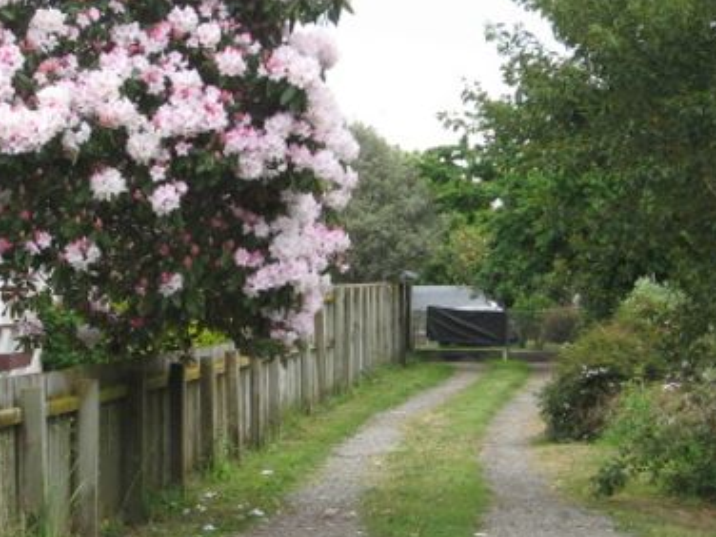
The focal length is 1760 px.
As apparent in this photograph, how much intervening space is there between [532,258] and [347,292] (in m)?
6.08

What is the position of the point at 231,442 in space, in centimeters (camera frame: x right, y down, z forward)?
(-126, 173, 1758)

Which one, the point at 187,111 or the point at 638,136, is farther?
the point at 638,136

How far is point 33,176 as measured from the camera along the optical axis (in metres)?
10.00

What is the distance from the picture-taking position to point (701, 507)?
46.6 ft

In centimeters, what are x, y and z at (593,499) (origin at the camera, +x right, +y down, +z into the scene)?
(197, 193, 1476)

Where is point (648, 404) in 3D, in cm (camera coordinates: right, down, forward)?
(238, 111, 1441)

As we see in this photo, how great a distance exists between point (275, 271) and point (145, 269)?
2.59 feet

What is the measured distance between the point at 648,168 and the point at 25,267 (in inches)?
201

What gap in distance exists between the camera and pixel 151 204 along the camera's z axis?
1009 cm

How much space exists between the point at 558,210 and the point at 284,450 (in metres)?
5.00

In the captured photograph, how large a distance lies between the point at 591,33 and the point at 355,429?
9.92 metres

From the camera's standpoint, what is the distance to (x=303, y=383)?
23461 mm

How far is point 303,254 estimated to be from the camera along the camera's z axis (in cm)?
1096

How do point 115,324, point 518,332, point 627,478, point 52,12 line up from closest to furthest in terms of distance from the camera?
point 52,12 < point 115,324 < point 627,478 < point 518,332

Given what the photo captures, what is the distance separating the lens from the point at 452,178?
44.5 meters

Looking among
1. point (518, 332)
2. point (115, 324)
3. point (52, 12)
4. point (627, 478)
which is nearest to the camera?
point (52, 12)

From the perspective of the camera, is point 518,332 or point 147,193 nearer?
point 147,193

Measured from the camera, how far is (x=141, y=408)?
1340 cm

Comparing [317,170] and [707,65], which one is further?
[707,65]

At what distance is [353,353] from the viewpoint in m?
29.3

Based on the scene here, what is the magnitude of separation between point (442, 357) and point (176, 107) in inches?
1256

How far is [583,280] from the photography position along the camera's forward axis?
22.2 metres
